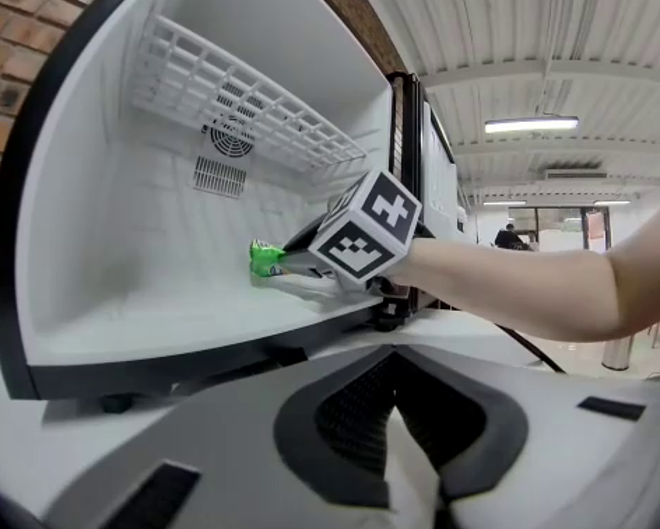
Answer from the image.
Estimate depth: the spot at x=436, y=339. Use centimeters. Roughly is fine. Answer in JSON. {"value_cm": 29}
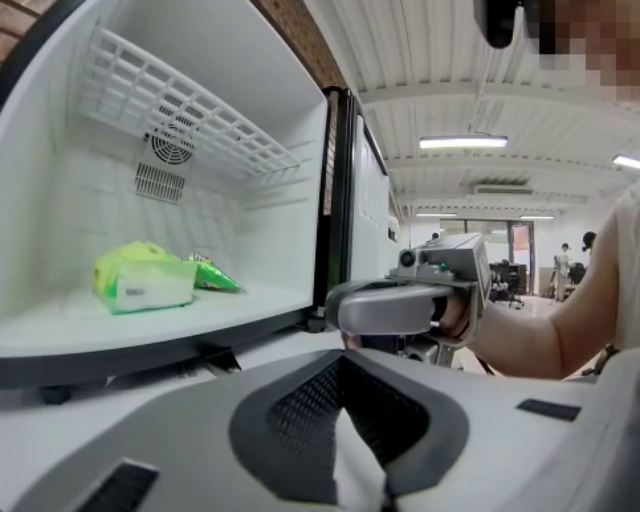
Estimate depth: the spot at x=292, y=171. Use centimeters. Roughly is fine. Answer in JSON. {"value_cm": 37}
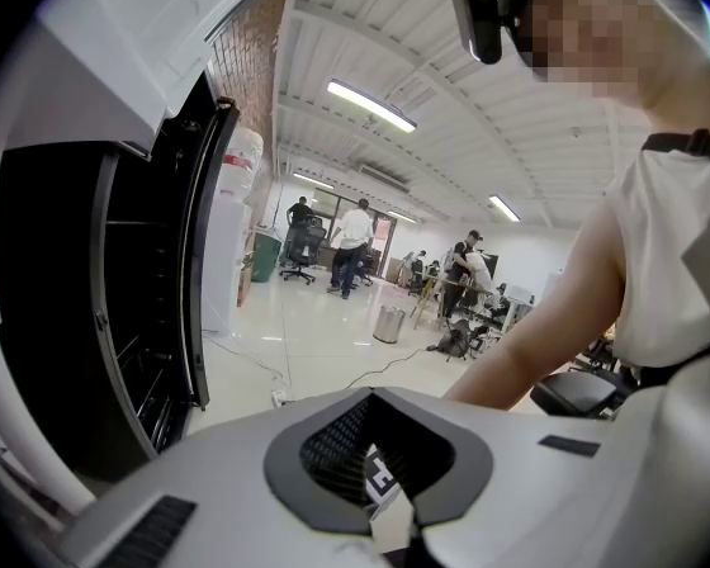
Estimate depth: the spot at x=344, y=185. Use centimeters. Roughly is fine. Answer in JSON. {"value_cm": 448}
